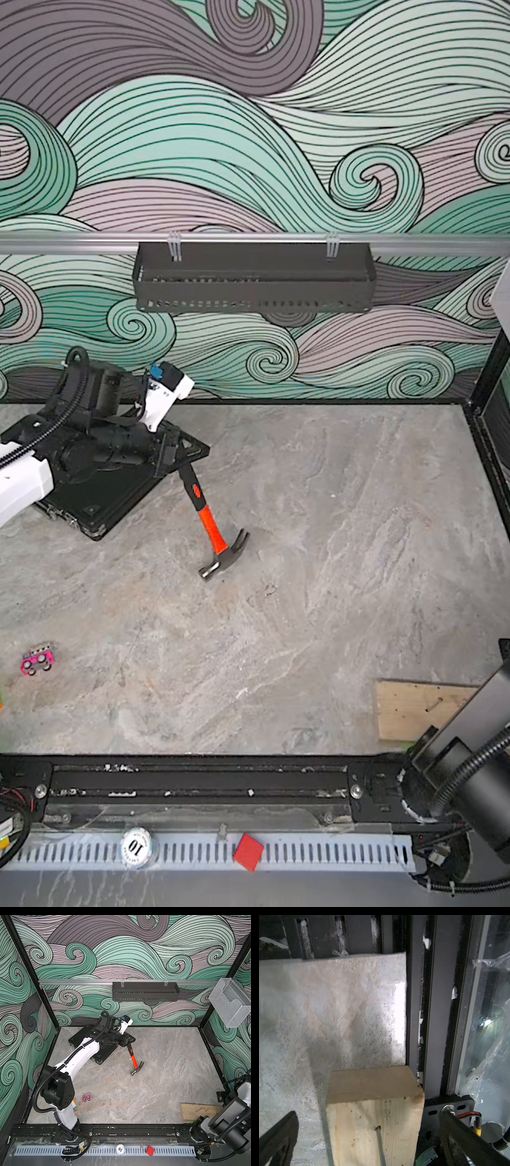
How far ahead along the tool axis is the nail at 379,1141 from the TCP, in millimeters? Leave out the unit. 10
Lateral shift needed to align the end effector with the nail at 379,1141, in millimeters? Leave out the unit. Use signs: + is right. 11
